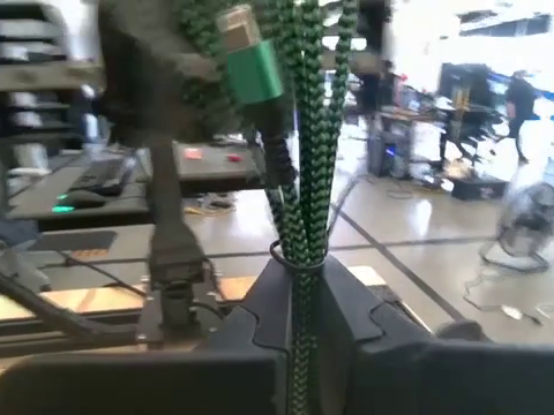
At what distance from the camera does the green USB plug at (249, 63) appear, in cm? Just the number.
8.3
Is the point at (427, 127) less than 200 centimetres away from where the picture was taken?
no
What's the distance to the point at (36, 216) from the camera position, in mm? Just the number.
916
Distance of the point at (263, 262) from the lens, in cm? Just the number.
272.4
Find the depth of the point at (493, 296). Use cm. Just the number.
230.8
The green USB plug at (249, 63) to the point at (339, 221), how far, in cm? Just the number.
348.7
